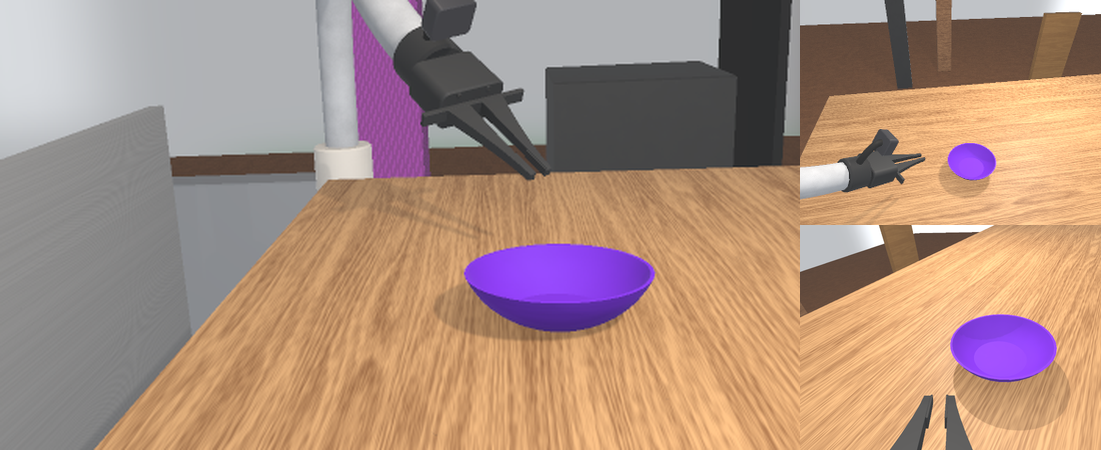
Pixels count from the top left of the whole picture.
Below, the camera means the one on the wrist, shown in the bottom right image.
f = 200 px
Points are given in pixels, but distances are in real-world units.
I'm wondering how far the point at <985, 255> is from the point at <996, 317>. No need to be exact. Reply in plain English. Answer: A straight line from the point at <996, 317> to the point at <985, 255> would be 51 centimeters long.
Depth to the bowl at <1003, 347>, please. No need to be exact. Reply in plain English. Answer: The bowl at <1003, 347> sits 31 centimeters from the camera.
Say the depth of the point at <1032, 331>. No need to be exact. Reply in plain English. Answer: The point at <1032, 331> sits 30 centimeters from the camera.
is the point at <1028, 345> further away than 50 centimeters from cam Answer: No.
